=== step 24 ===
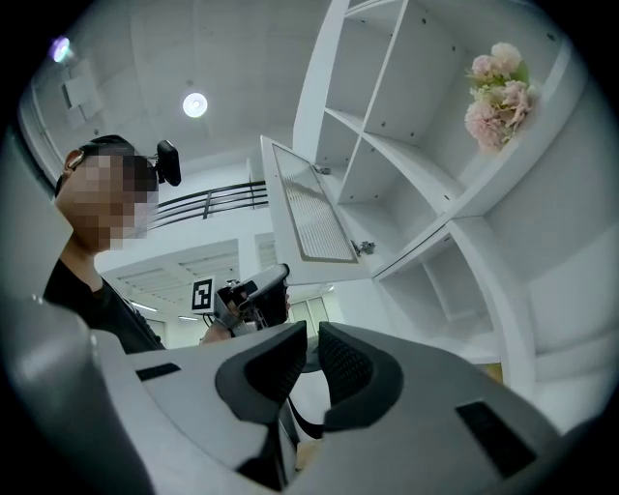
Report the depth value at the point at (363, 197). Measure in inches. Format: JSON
{"answer_in": 23.3}
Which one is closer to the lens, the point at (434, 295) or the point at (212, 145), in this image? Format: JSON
{"answer": "point at (434, 295)"}
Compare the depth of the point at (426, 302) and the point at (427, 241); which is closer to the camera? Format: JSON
{"answer": "point at (427, 241)"}
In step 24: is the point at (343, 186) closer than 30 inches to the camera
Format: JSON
{"answer": true}
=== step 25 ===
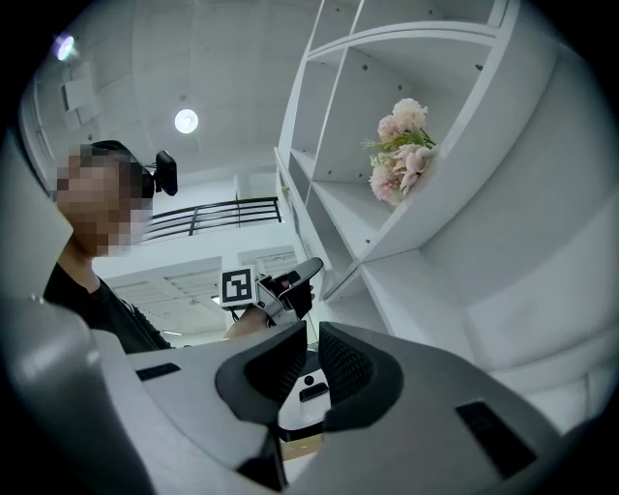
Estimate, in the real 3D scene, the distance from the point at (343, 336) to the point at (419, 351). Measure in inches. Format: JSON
{"answer_in": 1.7}
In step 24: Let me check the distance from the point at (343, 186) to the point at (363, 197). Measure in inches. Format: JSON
{"answer_in": 5.2}
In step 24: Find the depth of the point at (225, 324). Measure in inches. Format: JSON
{"answer_in": 8.0}
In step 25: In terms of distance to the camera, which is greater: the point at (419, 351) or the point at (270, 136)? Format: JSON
{"answer": "point at (270, 136)"}
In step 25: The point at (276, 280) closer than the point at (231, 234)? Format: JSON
{"answer": true}
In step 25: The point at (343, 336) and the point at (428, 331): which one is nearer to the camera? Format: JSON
{"answer": "point at (343, 336)"}
